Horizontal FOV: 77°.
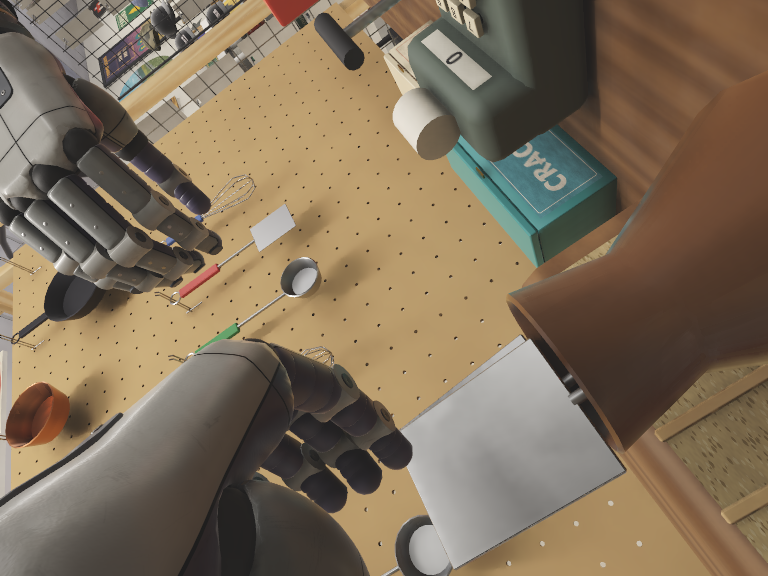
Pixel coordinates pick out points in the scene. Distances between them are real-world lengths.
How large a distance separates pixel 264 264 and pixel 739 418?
0.87m

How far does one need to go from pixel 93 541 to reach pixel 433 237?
2.696 feet

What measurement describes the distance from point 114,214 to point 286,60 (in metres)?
1.20

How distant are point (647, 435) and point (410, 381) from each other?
19.28 inches

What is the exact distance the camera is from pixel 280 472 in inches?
7.52

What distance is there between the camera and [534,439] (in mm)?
221

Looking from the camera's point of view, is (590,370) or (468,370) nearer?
(590,370)

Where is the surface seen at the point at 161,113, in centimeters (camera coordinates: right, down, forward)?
(-83.4, -65.4, 180.2)

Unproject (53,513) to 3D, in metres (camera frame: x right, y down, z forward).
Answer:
(-0.047, 0.032, 0.068)

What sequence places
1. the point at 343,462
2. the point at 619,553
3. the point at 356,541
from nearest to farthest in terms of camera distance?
1. the point at 343,462
2. the point at 619,553
3. the point at 356,541

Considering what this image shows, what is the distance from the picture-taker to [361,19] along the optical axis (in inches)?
22.34

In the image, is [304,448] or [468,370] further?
[468,370]

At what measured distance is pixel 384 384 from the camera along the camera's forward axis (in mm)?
787

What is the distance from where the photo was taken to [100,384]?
105.6 cm

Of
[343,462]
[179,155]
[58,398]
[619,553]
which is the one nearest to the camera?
[343,462]

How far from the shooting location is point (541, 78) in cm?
45.5

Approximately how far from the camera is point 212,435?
9.6cm

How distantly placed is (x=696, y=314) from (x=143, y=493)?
177mm

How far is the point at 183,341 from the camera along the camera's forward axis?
39.75 inches

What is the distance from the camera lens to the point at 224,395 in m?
0.11

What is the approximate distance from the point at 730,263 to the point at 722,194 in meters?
0.03

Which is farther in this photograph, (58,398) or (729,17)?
(58,398)

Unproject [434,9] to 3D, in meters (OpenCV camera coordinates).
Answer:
(0.083, -0.457, 0.790)
